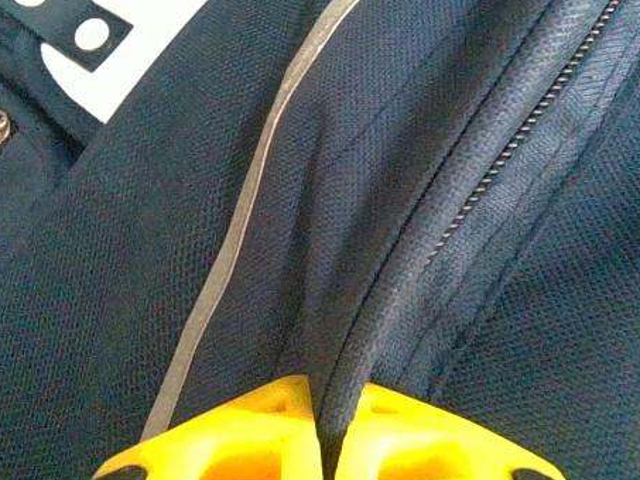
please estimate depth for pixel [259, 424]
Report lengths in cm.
7.5 cm, roughly.
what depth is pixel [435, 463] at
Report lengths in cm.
Roughly 7.3 cm from the viewpoint.
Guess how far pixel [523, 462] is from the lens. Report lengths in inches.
Pixel [523, 462] sits about 2.6 in away.
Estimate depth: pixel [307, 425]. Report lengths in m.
The depth is 0.075 m.
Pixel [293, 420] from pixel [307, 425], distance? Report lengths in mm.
They're about 3 mm apart.
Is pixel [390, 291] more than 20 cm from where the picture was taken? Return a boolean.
False
